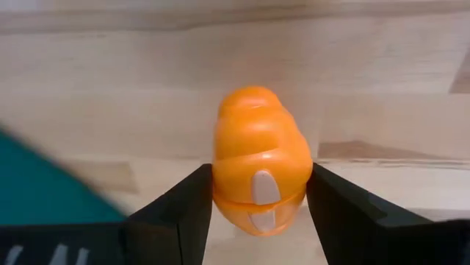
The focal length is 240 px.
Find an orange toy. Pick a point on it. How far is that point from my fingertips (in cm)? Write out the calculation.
Where the fingertips would meet: pixel (263, 174), depth ≈ 10.9 cm
Orange toy: pixel (261, 165), depth ≈ 8.6 cm
Ahead = object depth - fingertip depth = 8.6 - 10.9 = -2.3 cm
Right of the fingertips ≈ -0.3 cm
Down from the fingertips ≈ -0.7 cm
Distance = √(ahead² + right² + down²) = √((-2.3)² + (-0.3)² + (-0.7)²) = 2.4 cm
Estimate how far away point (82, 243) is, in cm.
3.6
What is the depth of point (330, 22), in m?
0.111
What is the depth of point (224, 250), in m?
0.208
